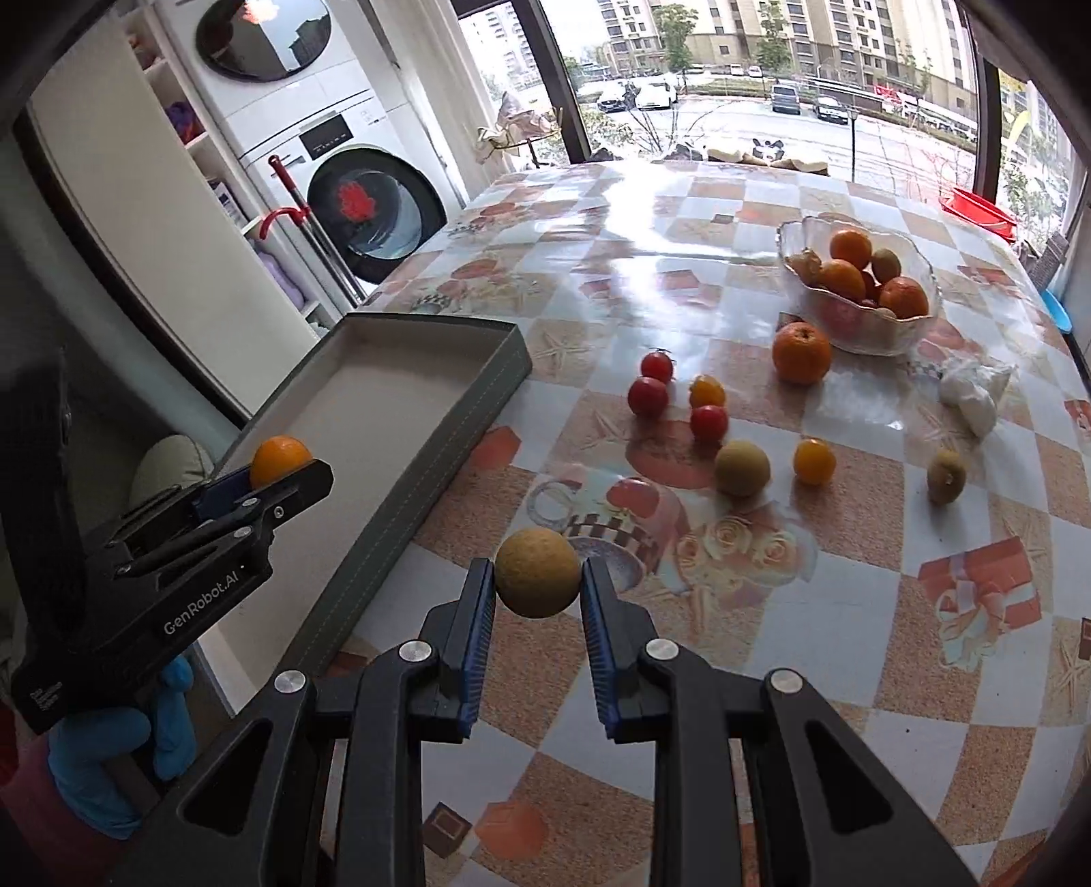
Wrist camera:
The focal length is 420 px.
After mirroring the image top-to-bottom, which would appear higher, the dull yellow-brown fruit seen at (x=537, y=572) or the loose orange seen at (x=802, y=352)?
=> The dull yellow-brown fruit.
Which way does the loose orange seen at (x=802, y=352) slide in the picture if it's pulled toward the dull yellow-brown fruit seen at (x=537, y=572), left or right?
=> Left.
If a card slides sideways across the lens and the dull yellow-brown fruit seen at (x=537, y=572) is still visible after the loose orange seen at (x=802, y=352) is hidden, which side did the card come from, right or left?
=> Right.
